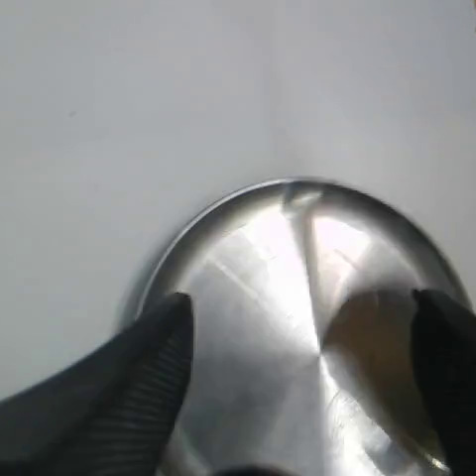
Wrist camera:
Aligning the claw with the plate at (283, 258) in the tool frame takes 14 mm left and 80 mm down.
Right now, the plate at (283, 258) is 232 mm from the gripper tips.
